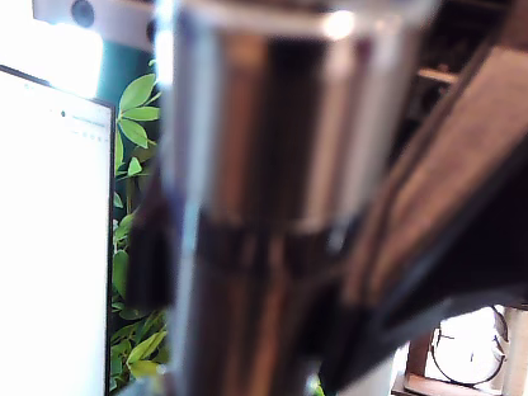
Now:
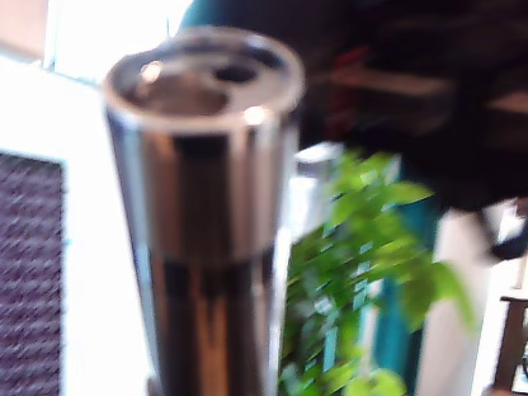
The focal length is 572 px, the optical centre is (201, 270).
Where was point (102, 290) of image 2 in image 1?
[15, 286]
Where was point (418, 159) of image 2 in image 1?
moved
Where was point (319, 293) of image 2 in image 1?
hidden
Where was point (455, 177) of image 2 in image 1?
moved
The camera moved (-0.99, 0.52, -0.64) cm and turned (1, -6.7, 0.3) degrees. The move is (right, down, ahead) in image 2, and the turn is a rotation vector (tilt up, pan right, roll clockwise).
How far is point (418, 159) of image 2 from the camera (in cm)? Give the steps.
Same point in image 1: it moved, so can't triangulate
Estimated depth ≈ 14.5 cm
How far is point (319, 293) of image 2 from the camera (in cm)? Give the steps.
Same point in image 1: hidden, so can't triangulate
Estimated depth ≈ 67.6 cm
